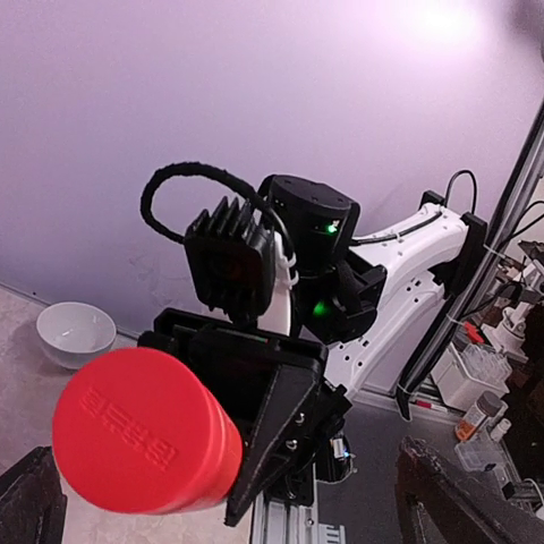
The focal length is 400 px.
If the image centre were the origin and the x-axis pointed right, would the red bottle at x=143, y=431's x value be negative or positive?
Negative
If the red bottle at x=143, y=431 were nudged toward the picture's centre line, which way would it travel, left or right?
Right
